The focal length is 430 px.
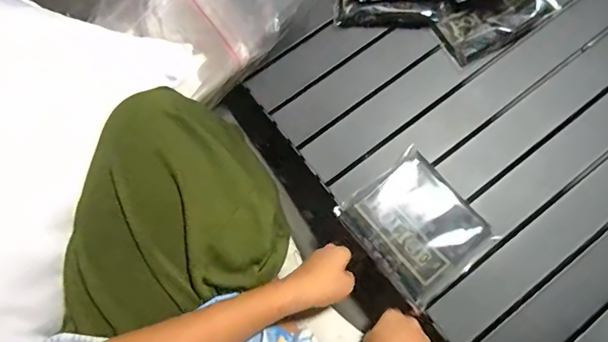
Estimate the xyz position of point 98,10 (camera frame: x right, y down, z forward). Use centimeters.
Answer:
(-27.8, -21.7, 57.2)

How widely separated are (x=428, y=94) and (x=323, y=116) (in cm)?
13.8

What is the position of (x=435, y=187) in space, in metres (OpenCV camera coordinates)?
(0.155, 0.020, 0.501)

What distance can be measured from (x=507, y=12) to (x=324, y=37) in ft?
0.78

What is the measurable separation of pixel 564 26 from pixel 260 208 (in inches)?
18.66

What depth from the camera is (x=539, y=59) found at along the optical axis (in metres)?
0.55

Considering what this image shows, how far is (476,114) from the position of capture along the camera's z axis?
52.9 centimetres

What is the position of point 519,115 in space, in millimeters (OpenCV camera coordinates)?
(269, -70, 529)

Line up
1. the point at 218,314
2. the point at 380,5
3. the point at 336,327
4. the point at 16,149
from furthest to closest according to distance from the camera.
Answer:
the point at 380,5 → the point at 336,327 → the point at 16,149 → the point at 218,314

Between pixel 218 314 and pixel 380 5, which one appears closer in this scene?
pixel 218 314

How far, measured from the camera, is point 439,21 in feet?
1.80

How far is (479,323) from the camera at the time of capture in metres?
0.47

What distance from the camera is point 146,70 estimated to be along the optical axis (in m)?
0.52

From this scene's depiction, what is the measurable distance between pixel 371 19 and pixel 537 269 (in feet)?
1.20

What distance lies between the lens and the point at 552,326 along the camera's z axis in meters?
0.46

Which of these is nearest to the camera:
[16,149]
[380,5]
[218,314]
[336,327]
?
[218,314]

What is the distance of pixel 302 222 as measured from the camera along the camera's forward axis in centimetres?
56.3

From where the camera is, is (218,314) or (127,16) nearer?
(218,314)

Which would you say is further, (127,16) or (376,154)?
(127,16)

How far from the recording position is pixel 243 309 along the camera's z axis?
1.316ft

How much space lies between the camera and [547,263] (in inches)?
18.92

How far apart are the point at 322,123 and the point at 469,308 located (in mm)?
272

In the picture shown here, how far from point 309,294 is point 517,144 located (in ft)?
1.01
